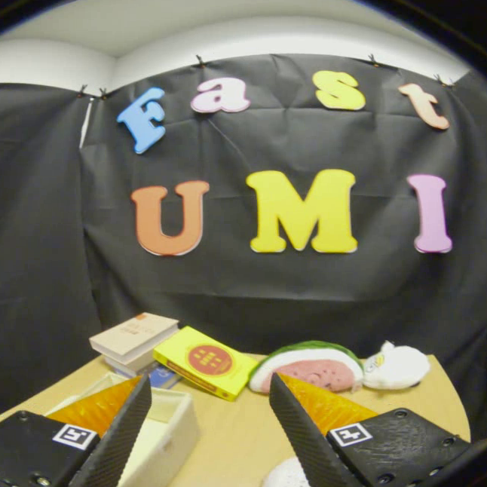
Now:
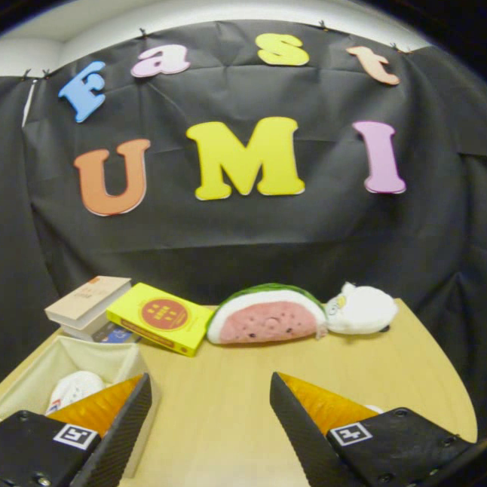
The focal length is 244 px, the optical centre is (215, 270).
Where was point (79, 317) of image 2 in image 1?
[125, 352]
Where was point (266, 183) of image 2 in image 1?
[320, 240]
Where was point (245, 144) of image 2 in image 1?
[303, 197]
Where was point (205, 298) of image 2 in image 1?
[251, 349]
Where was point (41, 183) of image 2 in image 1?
[95, 211]
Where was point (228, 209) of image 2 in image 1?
[280, 263]
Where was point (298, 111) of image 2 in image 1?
[355, 163]
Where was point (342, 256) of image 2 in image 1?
[385, 315]
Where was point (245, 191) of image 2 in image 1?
[299, 246]
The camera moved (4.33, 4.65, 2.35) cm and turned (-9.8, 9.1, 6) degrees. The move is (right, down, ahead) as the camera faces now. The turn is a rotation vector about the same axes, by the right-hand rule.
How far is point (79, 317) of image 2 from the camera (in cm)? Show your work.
Match in image 1: (125, 352)
Lens distortion: too large to triangulate
Depth by eye ≈ 55.5 cm
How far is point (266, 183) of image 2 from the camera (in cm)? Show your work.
Match in image 1: (320, 240)
Lens distortion: too large to triangulate
Depth by eye ≈ 73.7 cm
